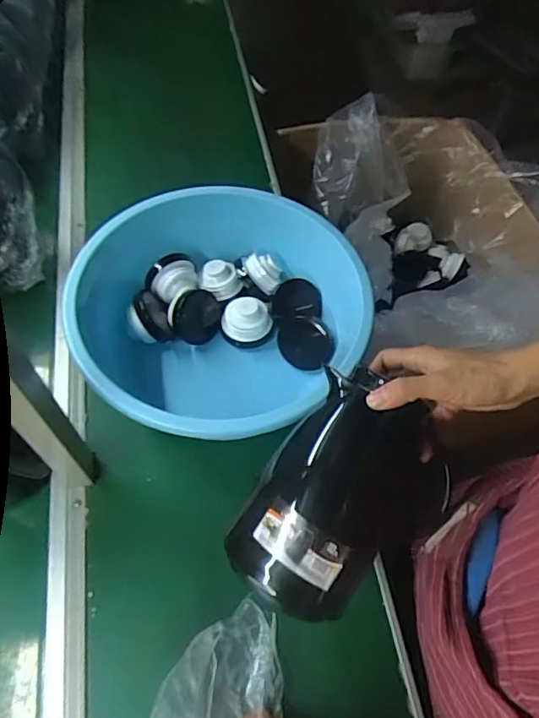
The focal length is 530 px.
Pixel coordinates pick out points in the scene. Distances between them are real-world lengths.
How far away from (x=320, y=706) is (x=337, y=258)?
0.527m

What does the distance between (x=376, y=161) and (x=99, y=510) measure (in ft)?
2.709

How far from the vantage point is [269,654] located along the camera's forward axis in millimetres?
545

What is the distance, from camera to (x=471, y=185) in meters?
1.028

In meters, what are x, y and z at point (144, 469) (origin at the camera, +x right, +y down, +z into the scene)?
(-0.156, 0.138, 0.664)

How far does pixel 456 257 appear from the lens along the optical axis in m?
1.161

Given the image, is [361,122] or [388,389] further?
[361,122]

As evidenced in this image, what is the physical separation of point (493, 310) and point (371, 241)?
0.431 metres

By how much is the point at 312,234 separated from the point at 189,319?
8.16 inches

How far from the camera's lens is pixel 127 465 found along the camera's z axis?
2.193 feet

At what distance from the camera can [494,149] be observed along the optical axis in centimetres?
101.3

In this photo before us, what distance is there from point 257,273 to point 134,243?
17.3 cm

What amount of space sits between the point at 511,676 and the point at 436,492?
17.9cm

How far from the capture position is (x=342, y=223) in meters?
1.107

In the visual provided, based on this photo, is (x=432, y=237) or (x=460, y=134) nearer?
(x=460, y=134)

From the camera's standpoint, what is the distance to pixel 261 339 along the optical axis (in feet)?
2.438

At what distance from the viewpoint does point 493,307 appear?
72.2cm

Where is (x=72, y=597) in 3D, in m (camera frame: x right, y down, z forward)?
(-0.213, 0.258, 0.573)

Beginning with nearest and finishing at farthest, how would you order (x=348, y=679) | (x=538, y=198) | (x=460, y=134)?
(x=348, y=679), (x=538, y=198), (x=460, y=134)

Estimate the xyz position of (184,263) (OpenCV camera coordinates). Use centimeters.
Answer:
(-11.8, -13.4, 74.0)

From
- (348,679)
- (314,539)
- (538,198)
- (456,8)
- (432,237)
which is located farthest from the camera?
(456,8)

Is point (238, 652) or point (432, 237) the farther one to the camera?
point (432, 237)

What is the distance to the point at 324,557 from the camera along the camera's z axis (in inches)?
17.10
